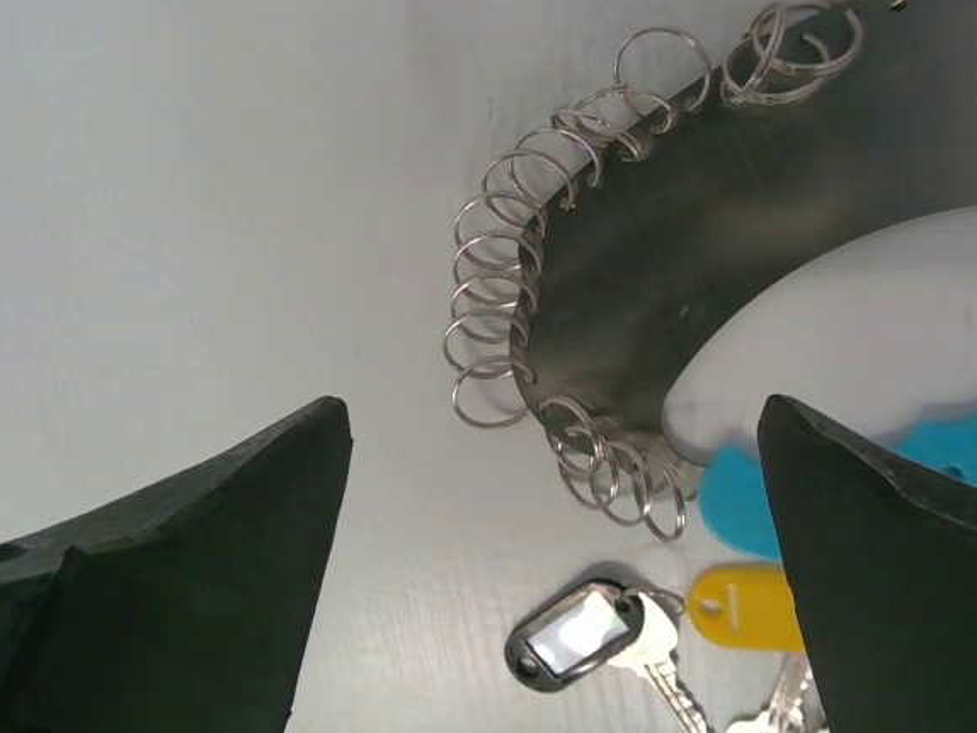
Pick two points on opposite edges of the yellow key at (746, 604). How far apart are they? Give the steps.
True size ~ 2.3 cm
Opposite edges: (746, 565), (746, 648)
Size in the image = 648 - 565 = 83 px
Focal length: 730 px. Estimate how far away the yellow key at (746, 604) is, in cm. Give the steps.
Distance = focal length * true size / size in the image = 730 * 2.3 / 83 = 20.2 cm
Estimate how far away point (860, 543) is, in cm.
10.0
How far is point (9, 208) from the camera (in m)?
0.233
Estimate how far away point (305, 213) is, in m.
0.208
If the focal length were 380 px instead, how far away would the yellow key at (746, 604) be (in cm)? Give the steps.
Distance = focal length * true size / size in the image = 380 * 2.3 / 83 = 10.5 cm
